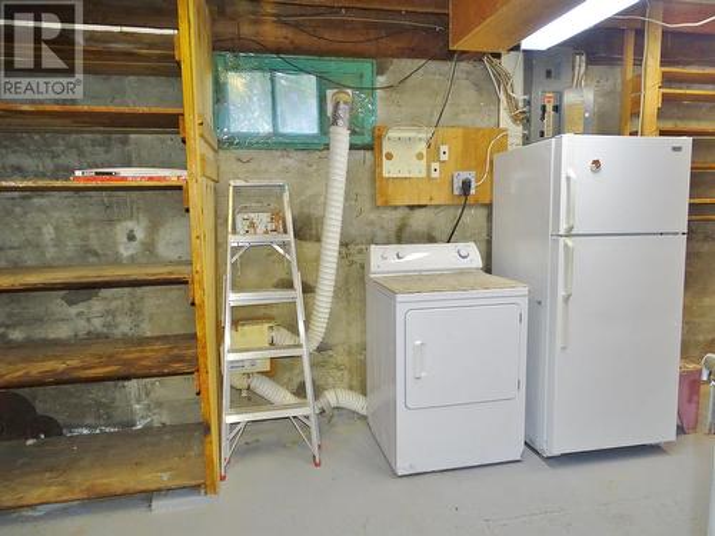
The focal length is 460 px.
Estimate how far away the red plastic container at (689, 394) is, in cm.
266.4
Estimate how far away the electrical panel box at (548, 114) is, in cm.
282.8
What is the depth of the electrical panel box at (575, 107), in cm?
280.3
